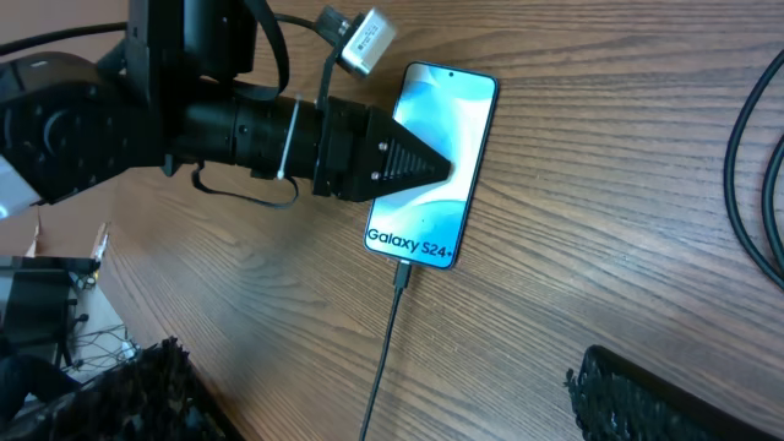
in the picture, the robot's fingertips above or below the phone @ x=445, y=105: Below.
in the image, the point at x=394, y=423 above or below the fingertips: Below.
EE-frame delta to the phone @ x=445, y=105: Right 0.05 m; up 0.02 m; forward 0.27 m.
